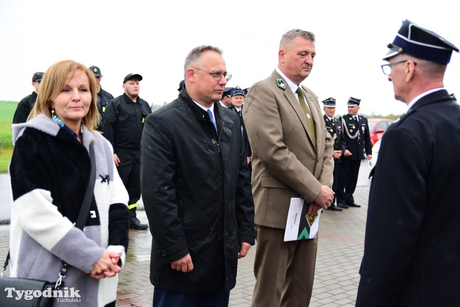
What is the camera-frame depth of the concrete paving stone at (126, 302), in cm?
432.8
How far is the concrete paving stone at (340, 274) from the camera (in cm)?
548.4
